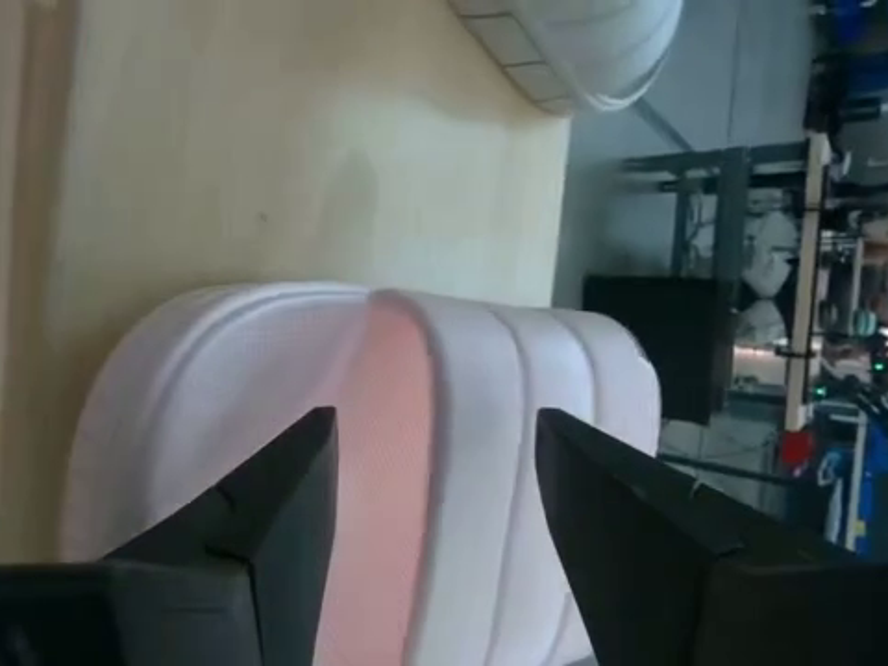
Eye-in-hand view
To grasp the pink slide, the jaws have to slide left.
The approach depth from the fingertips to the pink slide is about 2.1 cm.
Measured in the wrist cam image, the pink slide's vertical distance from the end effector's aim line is 0.9 cm up.
